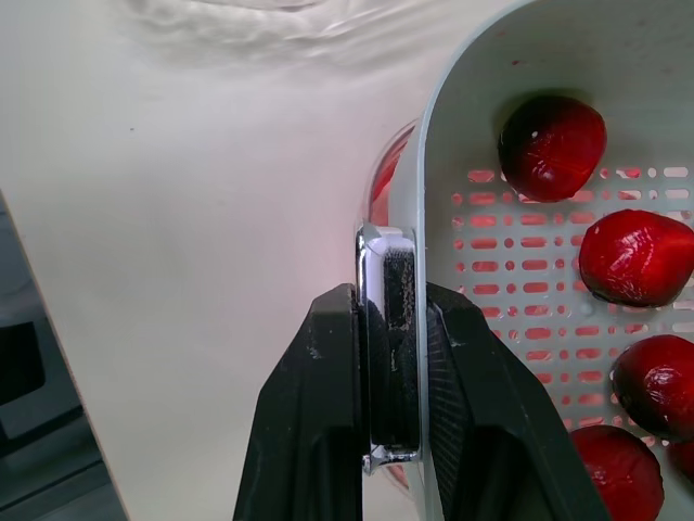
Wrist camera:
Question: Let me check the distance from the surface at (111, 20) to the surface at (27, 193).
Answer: 3.8 in

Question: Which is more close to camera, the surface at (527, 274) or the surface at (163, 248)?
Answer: the surface at (527, 274)

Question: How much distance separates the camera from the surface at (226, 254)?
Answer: 8.4 in

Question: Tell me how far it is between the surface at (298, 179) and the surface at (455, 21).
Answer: 4.8 in

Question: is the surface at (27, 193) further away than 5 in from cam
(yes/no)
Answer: yes

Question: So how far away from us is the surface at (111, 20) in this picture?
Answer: 8.4 in

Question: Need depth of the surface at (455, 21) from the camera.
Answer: 9.0 in

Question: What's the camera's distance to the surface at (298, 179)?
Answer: 8.6 in

